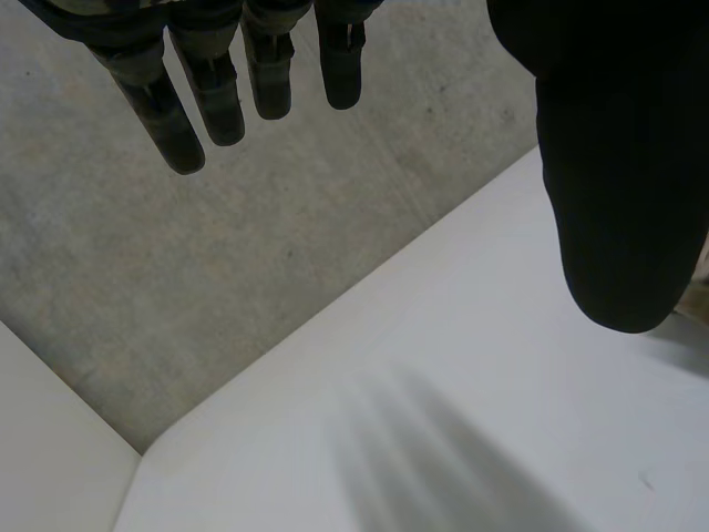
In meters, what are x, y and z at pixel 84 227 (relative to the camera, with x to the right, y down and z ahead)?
(-0.368, -0.057, 0.587)

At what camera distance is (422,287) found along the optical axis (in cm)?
53.1

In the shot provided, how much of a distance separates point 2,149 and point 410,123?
0.56 m

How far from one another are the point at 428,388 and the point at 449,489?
10.3cm

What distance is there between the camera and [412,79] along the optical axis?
2.183ft

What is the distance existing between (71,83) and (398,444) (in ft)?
1.95

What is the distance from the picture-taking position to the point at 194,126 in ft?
1.97

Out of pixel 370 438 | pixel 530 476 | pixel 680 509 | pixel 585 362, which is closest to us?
pixel 680 509

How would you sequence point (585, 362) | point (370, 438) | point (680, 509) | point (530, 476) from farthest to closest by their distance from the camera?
point (370, 438) → point (585, 362) → point (530, 476) → point (680, 509)

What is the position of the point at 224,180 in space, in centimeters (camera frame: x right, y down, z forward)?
(-18.8, -12.8, 62.1)

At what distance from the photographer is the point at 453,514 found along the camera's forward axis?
0.24 metres

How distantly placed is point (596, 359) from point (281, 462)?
271 mm

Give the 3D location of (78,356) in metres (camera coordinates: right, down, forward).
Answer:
(-0.393, 0.123, 0.611)

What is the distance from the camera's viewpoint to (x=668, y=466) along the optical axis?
0.19 m

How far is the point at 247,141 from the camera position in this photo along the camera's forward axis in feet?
2.04

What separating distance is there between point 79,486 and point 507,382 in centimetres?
49.0

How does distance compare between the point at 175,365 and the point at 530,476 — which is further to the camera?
the point at 175,365

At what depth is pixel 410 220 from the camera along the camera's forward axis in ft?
2.30

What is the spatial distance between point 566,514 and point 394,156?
0.56 meters

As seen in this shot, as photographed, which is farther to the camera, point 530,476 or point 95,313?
point 95,313

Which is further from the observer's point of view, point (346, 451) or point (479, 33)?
point (479, 33)

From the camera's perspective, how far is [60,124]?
0.56 meters

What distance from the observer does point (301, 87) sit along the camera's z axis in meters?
0.63
